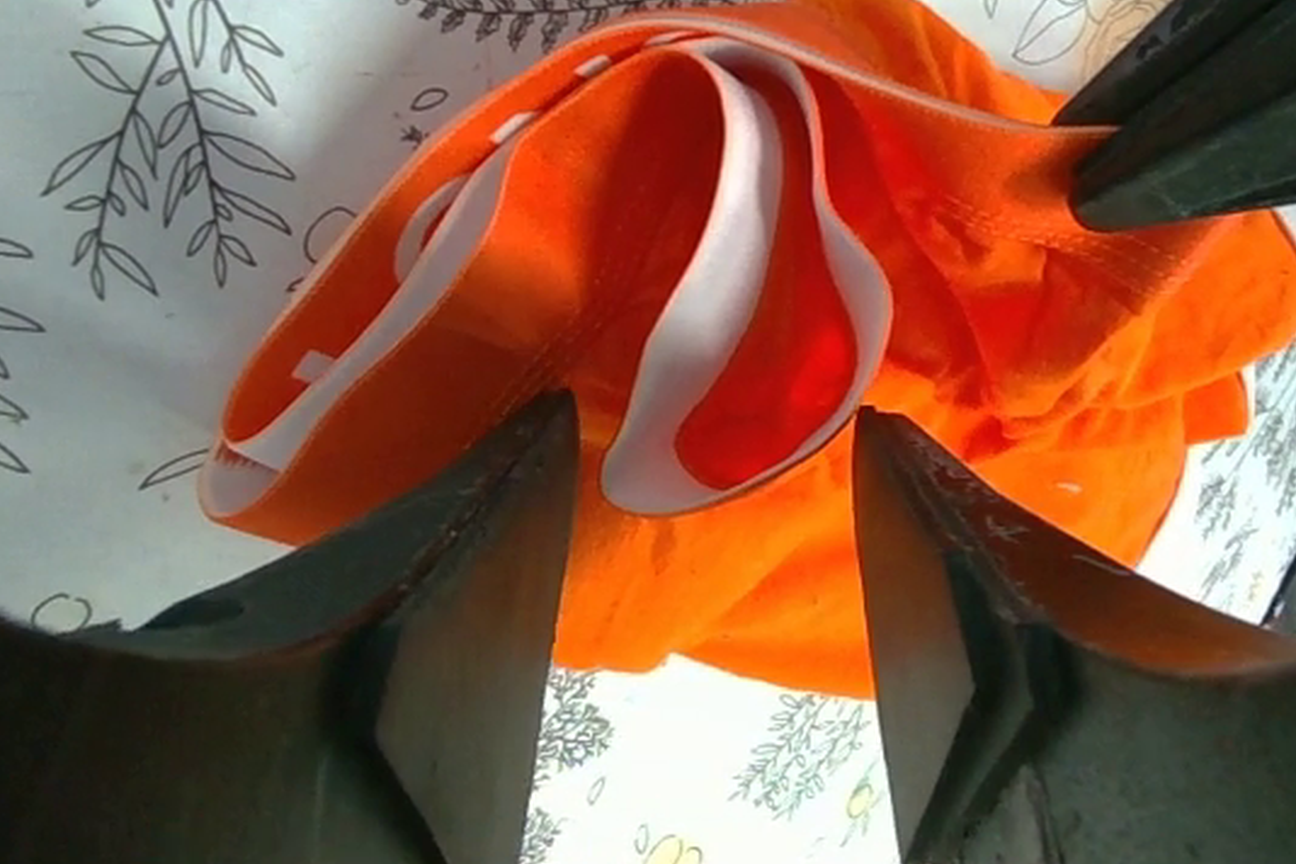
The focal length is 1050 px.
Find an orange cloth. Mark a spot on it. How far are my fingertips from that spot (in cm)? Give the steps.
Where the fingertips would meet: pixel (717, 436), depth ≈ 14.9 cm
Orange cloth: pixel (1059, 340), depth ≈ 14.9 cm
Ahead = object depth − fingertip depth = 14.9 − 14.9 = 0.0 cm
Right of the fingertips ≈ 4.9 cm
Down from the fingertips ≈ -1.4 cm
Distance = √(ahead² + right² + down²) = √(0.0² + 4.9² + (-1.4)²) = 5.1 cm
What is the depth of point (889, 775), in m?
0.12
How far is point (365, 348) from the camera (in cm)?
12.2
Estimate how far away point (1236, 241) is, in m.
0.20
